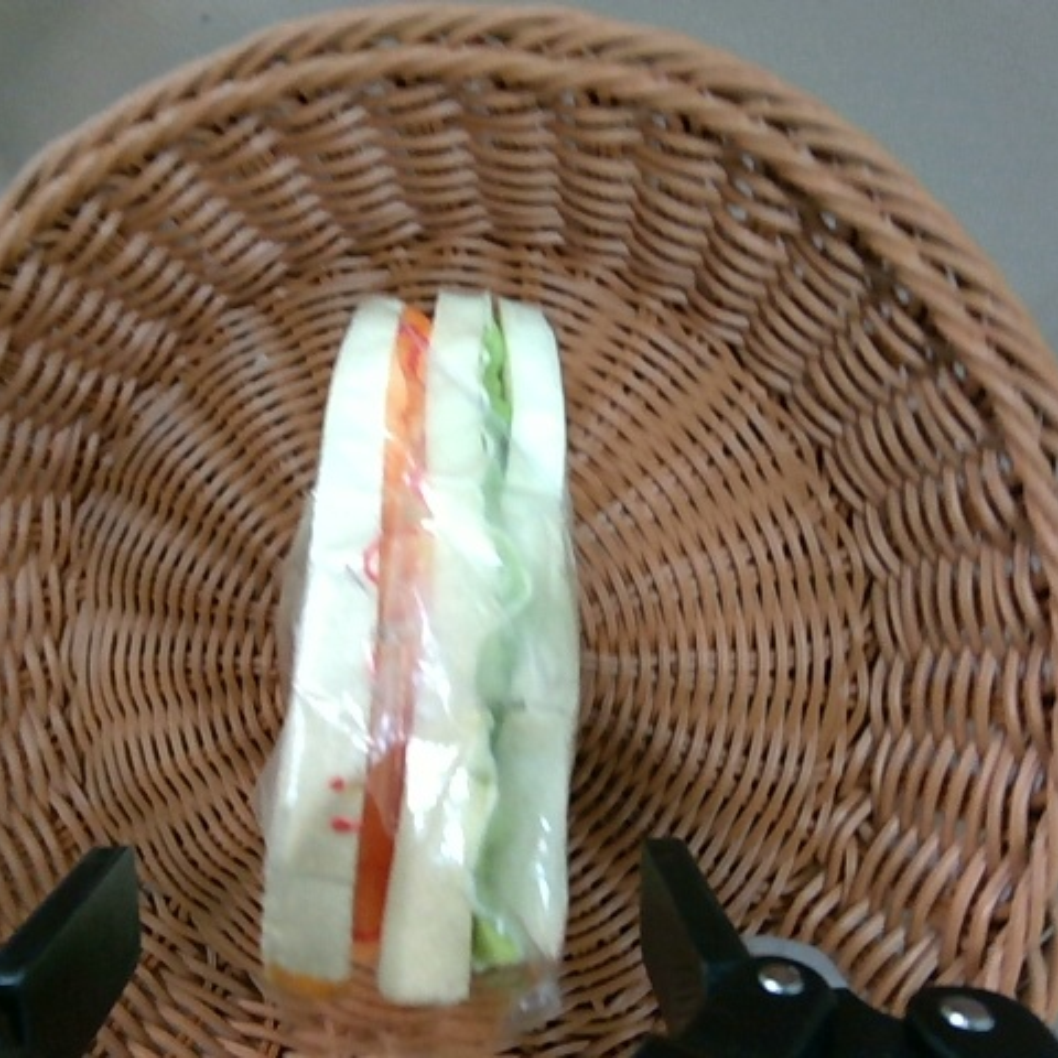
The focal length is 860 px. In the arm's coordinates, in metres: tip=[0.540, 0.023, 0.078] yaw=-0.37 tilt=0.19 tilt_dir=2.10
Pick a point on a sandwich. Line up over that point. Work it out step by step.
Sandwich: pixel (428, 662)
Where the gripper would land: (383, 814)
Error right in the image ≈ 0.013 m
Error up in the image ≈ 0.035 m
Image right, in the arm's axes = (cos(yaw), sin(yaw)) = (cos(-0.37), sin(-0.37)) = (0.932, -0.362)
Image up, in the arm's axes = (-sin(yaw), cos(yaw)) = (0.362, 0.932)
Move = error right * image right + error up * image up = 0.013 * (0.932, -0.362) + 0.035 * (0.362, 0.932) = (0.025, 0.028) m
Goal = tip + move = (0.540, 0.023) + (0.025, 0.028) = (0.565, 0.051) m
Length of the move = sqrt(0.025^2 + 0.028^2) = 0.038 m
Lined up before the move (within 0.02 m)? 0.038 >= 0.02, so no
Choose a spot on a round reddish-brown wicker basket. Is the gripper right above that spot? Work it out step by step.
Round reddish-brown wicker basket: pixel (796, 552)
Where the gripper would land: (383, 814)
Error right in the image ≈ 0.091 m
Error up in the image ≈ 0.046 m
Image right, in the arm's axes = (cos(yaw), sin(yaw)) = (cos(-0.37), sin(-0.37)) = (0.932, -0.362)
Image up, in the arm's axes = (-sin(yaw), cos(yaw)) = (0.362, 0.932)
Move = error right * image right + error up * image up = 0.091 * (0.932, -0.362) + 0.046 * (0.362, 0.932) = (0.101, 0.010) m
Goal = tip + move = (0.540, 0.023) + (0.101, 0.010) = (0.641, 0.033) m
Length of the move = sqrt(0.101^2 + 0.010^2) = 0.101 m
Lined up (within 0.02 m)? 0.101 >= 0.02, so no
